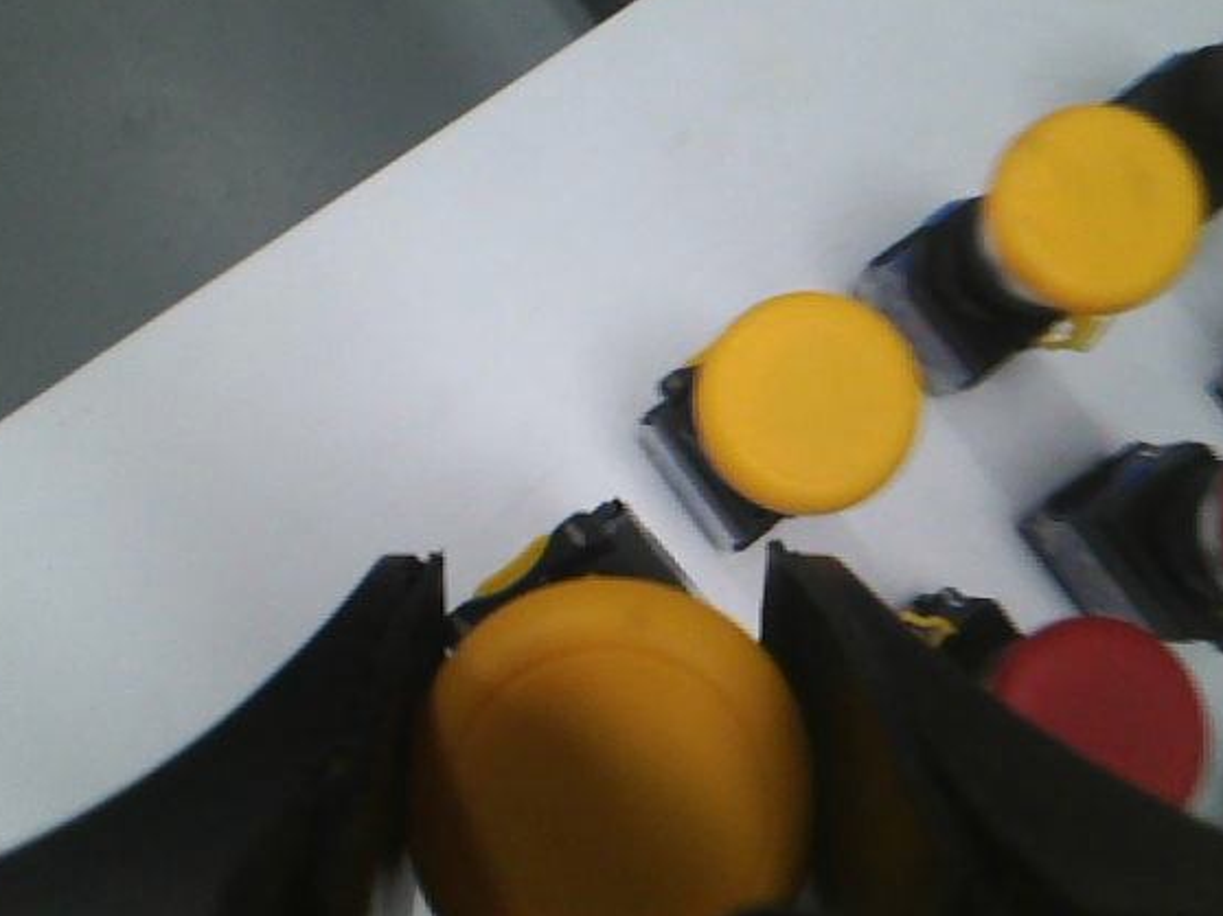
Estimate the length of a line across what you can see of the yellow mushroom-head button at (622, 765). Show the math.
Physical size ≈ 3.7 cm
Opposite edges: (421, 765), (807, 765)
Size in pixels = 807 - 421 = 386 px
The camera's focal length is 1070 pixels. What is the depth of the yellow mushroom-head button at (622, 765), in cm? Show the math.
Depth = focal length × physical size / size in pixels = 1070 × 3.7 / 386 = 10.3 cm
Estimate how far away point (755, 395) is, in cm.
17.8
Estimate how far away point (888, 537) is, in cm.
25.3
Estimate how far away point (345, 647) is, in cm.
9.7
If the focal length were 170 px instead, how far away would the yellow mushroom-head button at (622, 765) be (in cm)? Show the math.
Depth = focal length × physical size / size in pixels = 170 × 3.7 / 386 = 1.6 cm
